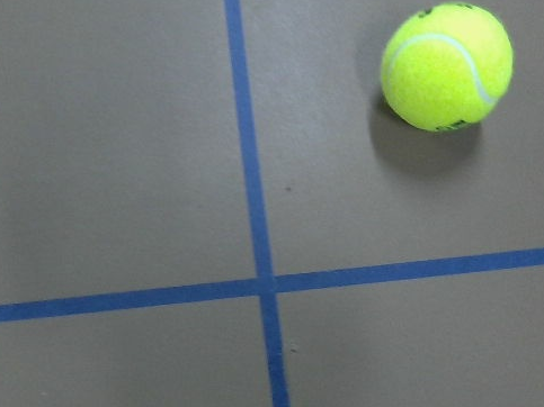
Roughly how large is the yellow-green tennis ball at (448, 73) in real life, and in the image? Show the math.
Physical span ≈ 6.7 cm
Endpoints: (427, 9), (466, 125)
Span in pixels = √((466 − 427)² + (125 − 9)²) = 122 px
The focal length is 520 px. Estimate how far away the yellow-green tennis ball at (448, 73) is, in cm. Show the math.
Distance from the camera = focal length × physical span ÷ span in pixels = 520 × 6.7 ÷ 122 = 28.6 cm
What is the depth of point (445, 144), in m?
0.322
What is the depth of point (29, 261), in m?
0.311
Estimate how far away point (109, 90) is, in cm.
33.2
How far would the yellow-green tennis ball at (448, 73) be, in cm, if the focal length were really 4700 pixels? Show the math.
Distance from the camera = focal length × physical span ÷ span in pixels = 4700 × 6.7 ÷ 122 = 258.1 cm
